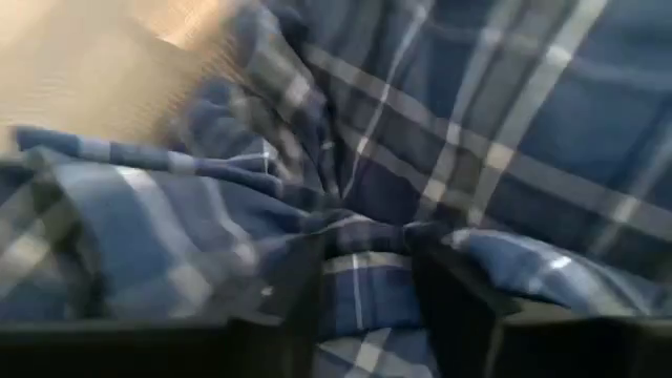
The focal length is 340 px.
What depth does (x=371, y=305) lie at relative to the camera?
0.096 metres

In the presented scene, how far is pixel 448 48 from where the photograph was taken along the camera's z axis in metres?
0.119

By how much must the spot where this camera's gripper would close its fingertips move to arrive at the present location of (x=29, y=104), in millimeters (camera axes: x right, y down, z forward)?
(-136, -53, 26)

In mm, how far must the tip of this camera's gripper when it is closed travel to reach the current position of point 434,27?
81

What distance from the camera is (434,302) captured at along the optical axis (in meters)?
0.089

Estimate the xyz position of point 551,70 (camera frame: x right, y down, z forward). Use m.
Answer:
(0.064, -0.036, 0.102)

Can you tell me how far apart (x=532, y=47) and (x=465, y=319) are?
8.6cm

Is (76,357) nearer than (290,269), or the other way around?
(76,357)

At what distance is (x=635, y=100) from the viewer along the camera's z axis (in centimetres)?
9.3

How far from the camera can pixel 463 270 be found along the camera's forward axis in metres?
0.079

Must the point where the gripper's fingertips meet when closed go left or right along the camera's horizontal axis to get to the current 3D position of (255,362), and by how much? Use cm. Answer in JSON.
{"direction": "left", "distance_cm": 2.2}

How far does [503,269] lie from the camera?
7.3 centimetres

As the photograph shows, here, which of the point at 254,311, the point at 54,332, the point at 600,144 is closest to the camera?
the point at 54,332

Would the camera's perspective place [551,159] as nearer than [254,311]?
No

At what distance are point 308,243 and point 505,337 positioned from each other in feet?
0.185

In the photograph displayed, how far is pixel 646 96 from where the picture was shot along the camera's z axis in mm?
92

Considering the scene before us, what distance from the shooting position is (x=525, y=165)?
0.344 ft

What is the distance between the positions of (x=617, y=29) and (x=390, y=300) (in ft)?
0.332

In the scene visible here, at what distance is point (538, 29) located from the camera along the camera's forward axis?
105 mm

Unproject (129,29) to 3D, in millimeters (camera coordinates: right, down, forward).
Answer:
(-88, -67, 140)

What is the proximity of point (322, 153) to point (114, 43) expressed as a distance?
98 mm

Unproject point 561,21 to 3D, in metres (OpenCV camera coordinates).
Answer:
(0.067, -0.051, 0.103)

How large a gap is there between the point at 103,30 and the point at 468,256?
159 mm

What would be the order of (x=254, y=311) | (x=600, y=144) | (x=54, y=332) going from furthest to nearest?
1. (x=600, y=144)
2. (x=254, y=311)
3. (x=54, y=332)

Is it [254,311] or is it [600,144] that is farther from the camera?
[600,144]
